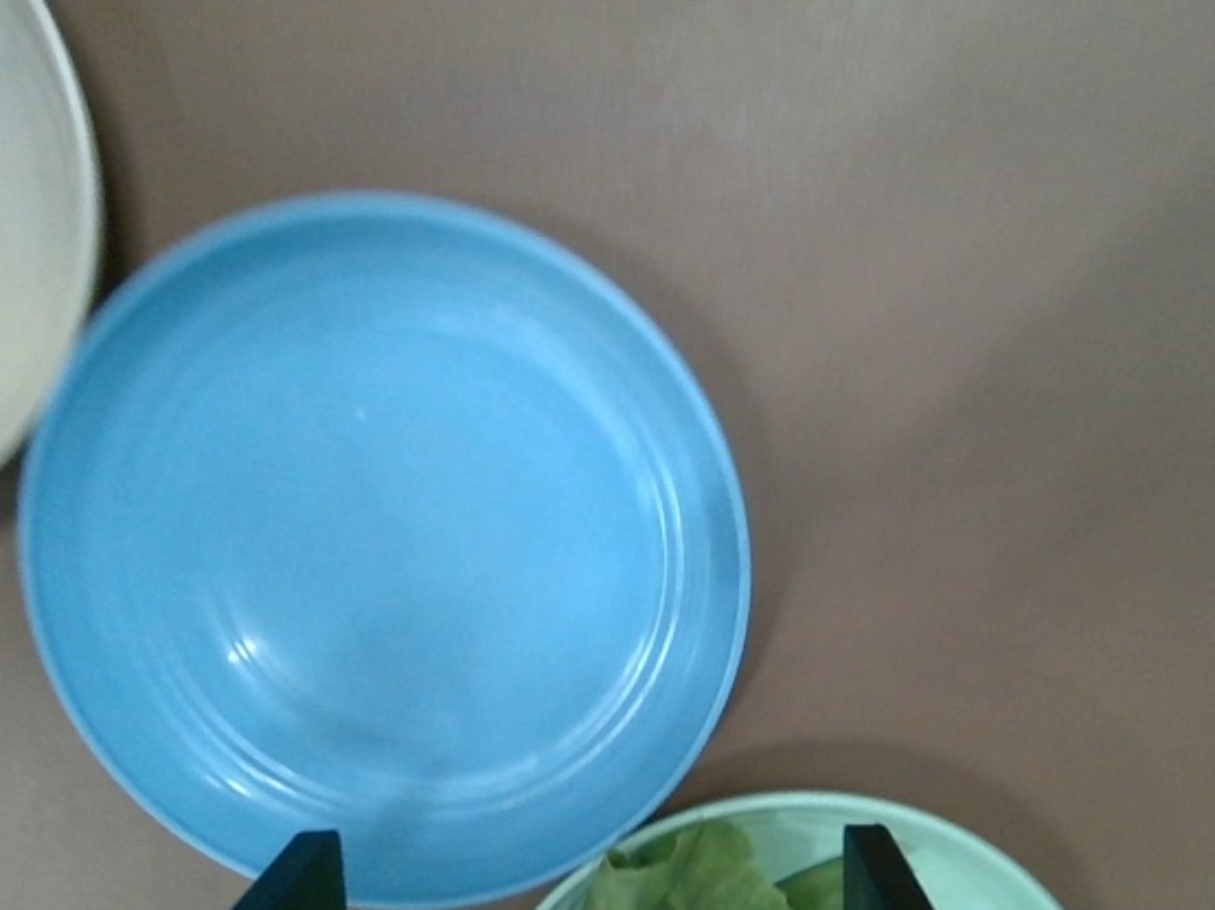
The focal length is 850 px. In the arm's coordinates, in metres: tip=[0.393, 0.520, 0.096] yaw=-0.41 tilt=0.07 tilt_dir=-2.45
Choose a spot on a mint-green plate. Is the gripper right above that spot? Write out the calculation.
Mint-green plate: at (998, 880)
Going straight down, the gripper lands at: (620, 684)
Offset right in the image ≈ 0.109 m
Offset up in the image ≈ -0.057 m
Image right, in the arm's axes = (cos(yaw), sin(yaw)) = (cos(-0.41), sin(-0.41)) = (0.917, -0.399)
Image up, in the arm's axes = (-sin(yaw), cos(yaw)) = (0.399, 0.917)
Move = offset right × image right + offset up × image up = 0.109 × (0.917, -0.399) + (-0.057) × (0.399, 0.917) = (0.077, -0.096) m
Goal = tip + move = (0.393, 0.520) + (0.077, -0.096) = (0.470, 0.424) m
Distance to move = √(0.077² + (-0.096)²) = 0.123 m
Lined up (within 0.02 m)? 0.123 ≥ 0.02, so no
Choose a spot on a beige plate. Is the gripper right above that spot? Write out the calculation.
Beige plate: at (1, 244)
Going straight down, the gripper lands at: (620, 684)
Offset right in the image ≈ -0.166 m
Offset up in the image ≈ 0.126 m
Image right, in the arm's axes = (cos(yaw), sin(yaw)) = (cos(-0.41), sin(-0.41)) = (0.917, -0.399)
Image up, in the arm's axes = (-sin(yaw), cos(yaw)) = (0.399, 0.917)
Move = offset right × image right + offset up × image up = -0.166 × (0.917, -0.399) + 0.126 × (0.399, 0.917) = (-0.102, 0.182) m
Goal = tip + move = (0.393, 0.520) + (-0.102, 0.182) = (0.291, 0.702) m
Distance to move = √((-0.102)² + 0.182²) = 0.209 m
Lined up (within 0.02 m)? 0.209 ≥ 0.02, so no
